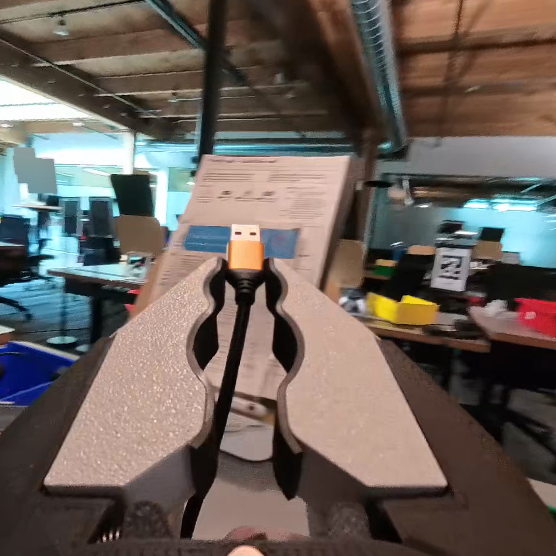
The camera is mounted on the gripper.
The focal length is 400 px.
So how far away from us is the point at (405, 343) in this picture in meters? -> ~1.81 m.
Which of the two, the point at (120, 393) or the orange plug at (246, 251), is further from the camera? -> The orange plug at (246, 251).
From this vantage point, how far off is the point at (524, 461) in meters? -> ~2.15 m.
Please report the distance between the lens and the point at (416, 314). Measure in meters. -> ~1.86 m.
